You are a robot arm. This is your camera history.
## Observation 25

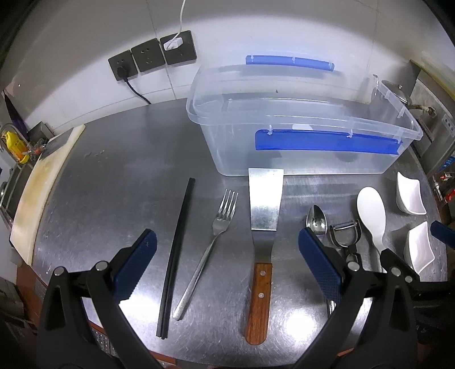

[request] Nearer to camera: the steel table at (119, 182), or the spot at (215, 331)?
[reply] the spot at (215, 331)
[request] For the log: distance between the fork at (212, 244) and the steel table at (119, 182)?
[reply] 24.8 centimetres
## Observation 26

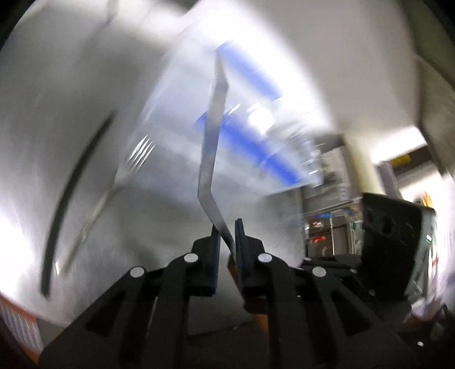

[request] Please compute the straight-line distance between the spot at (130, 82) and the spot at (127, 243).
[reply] 27.8 centimetres
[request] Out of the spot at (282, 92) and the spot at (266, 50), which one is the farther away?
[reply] the spot at (282, 92)
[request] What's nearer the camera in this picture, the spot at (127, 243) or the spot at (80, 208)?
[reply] the spot at (80, 208)
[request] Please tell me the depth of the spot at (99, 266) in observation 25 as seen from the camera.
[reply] 6.0 centimetres
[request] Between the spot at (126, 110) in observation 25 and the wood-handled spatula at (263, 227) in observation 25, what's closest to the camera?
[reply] the wood-handled spatula at (263, 227) in observation 25
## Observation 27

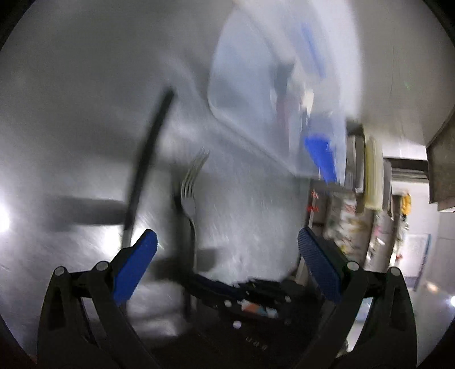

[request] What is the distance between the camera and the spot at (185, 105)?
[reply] 17.3 centimetres
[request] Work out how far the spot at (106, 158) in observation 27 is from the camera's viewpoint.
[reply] 12.1 centimetres
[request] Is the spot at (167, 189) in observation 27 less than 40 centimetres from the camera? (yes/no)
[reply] yes
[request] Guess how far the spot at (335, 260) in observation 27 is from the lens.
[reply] 6.8 centimetres
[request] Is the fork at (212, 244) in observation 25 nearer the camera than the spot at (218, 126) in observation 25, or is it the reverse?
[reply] the spot at (218, 126) in observation 25
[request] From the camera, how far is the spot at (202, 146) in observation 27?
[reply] 19.7 centimetres
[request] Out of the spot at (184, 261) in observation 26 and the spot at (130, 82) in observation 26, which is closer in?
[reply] the spot at (184, 261) in observation 26
